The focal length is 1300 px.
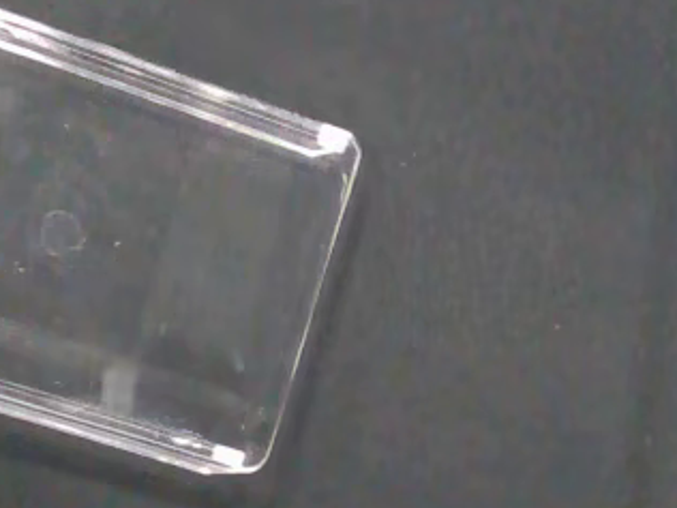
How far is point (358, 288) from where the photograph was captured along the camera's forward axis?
33.0 centimetres

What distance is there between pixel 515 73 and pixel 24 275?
146 mm

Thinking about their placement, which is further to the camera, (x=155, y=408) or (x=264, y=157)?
(x=264, y=157)

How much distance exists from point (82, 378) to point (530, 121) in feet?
0.467

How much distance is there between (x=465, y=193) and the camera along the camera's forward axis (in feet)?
1.143

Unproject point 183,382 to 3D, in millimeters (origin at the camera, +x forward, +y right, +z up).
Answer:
(309, -36, -30)

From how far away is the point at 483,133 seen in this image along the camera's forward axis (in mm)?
358

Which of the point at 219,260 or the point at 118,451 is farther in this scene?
the point at 219,260

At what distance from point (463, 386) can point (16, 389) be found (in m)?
0.105

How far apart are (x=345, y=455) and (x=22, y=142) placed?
0.109 meters

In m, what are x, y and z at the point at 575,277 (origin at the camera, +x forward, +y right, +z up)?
(0.345, 0.063, -0.006)

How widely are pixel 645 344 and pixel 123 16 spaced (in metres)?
0.161

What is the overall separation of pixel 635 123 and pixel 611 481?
10.9cm

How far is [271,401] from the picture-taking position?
31.1 centimetres

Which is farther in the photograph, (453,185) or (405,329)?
(453,185)

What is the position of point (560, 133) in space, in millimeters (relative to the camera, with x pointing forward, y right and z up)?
(364, 62, 34)

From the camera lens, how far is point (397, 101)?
35.7cm

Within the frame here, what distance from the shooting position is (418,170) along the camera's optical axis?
349 mm

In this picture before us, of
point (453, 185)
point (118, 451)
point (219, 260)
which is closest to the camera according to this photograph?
point (118, 451)

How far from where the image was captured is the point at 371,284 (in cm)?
33.1

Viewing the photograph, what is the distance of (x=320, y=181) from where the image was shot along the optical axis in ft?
1.116

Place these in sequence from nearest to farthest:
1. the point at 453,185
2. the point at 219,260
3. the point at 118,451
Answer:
the point at 118,451 → the point at 219,260 → the point at 453,185

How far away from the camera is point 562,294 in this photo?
34.2 cm
